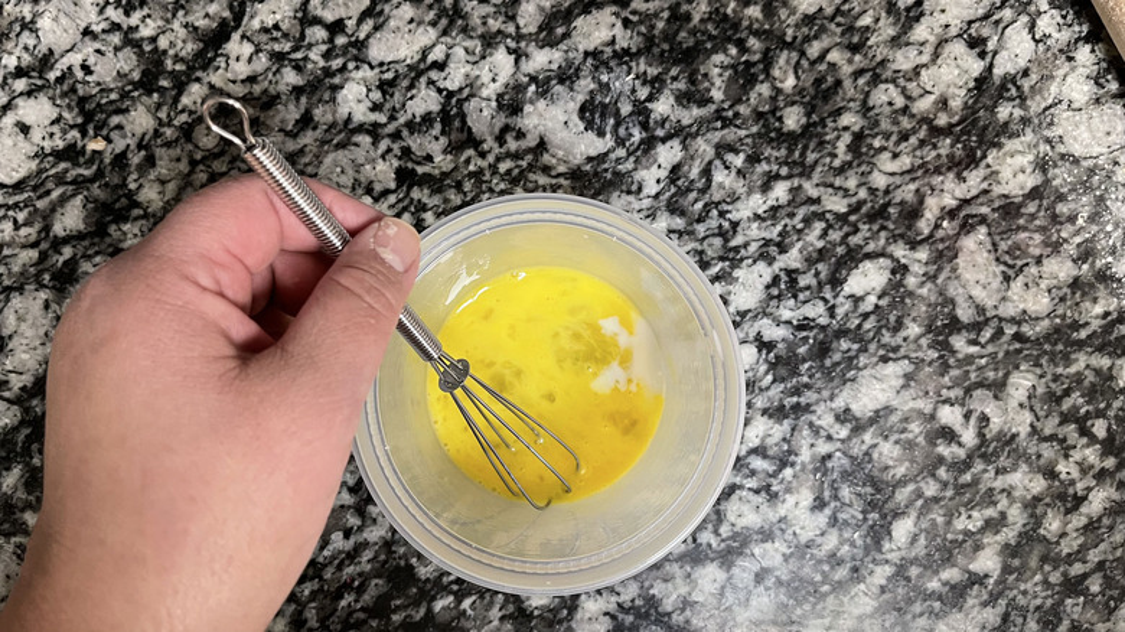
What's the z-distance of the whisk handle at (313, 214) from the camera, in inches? about 11.1 inches
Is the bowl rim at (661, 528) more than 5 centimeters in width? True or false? true
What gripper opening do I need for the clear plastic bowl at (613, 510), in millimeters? about 117 millimeters
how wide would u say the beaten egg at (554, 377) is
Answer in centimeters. about 8.0 centimeters
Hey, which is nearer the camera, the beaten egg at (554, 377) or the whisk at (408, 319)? the whisk
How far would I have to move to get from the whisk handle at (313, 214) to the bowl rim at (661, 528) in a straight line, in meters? about 0.149 meters
